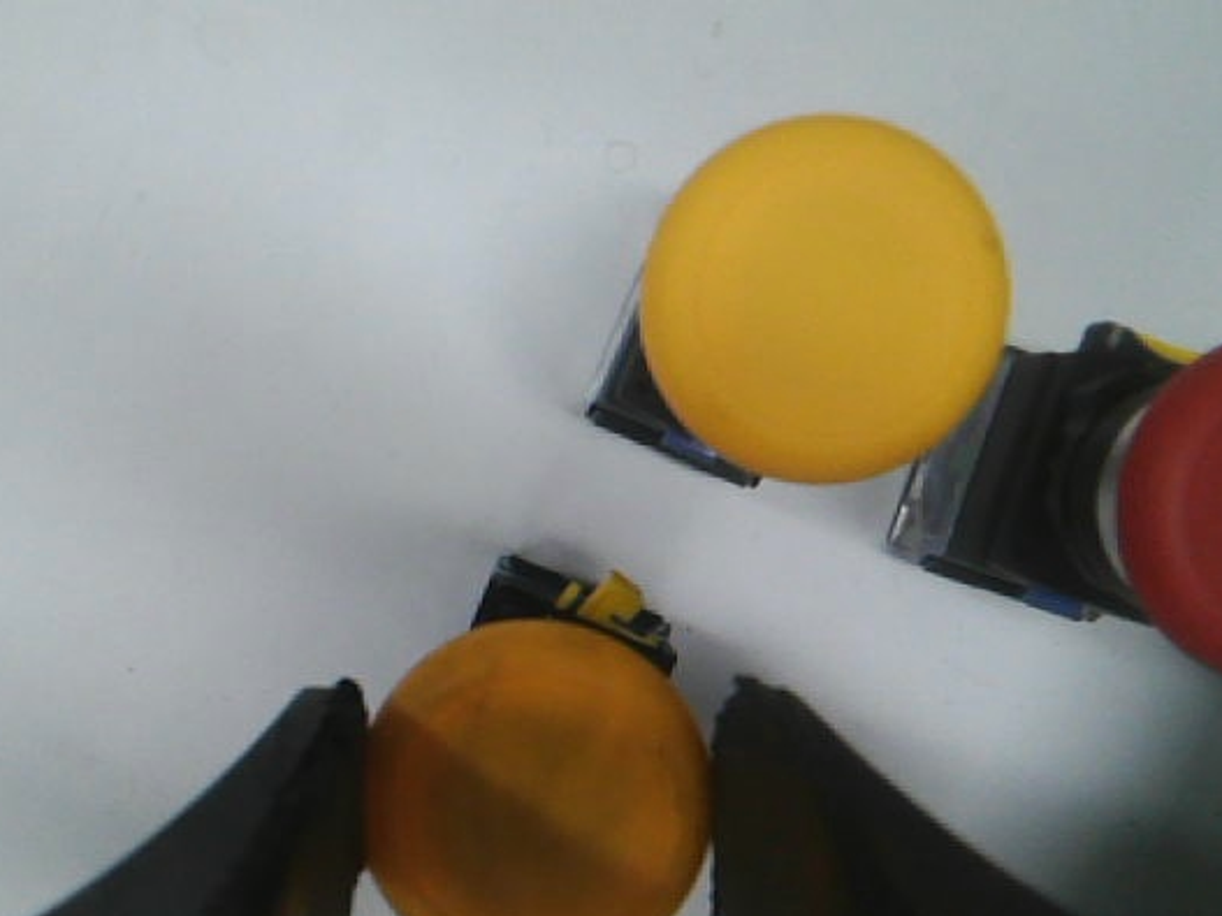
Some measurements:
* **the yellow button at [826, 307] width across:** 4 cm
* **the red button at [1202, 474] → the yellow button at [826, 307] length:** 4 cm
